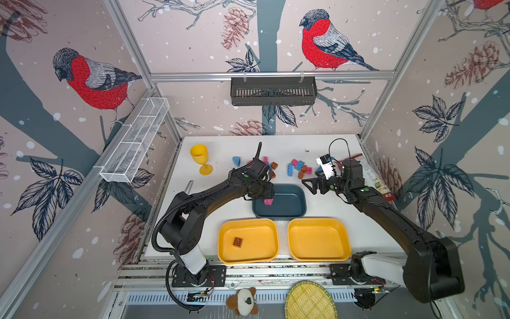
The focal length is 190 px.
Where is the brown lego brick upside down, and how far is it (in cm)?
(237, 242), 81.2 cm
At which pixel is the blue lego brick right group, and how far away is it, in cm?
(300, 163), 110.6 cm
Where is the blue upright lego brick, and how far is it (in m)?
(290, 169), 1.062 m
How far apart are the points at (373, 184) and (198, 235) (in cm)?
88.2
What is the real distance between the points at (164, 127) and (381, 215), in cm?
115.7
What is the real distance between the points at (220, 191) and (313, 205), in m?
0.554
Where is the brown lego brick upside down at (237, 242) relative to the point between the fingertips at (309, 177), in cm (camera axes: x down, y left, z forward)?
26.9, 30.9, -3.2
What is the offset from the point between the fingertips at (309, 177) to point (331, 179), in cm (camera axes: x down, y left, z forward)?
-0.2, -5.9, -10.2
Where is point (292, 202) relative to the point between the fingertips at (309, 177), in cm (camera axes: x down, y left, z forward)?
13.4, 5.7, 9.9
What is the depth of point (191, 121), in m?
1.208
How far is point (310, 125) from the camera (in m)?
1.242
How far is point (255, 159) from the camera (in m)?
0.731
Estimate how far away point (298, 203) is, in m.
0.933
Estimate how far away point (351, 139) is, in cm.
123.7
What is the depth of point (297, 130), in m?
1.264
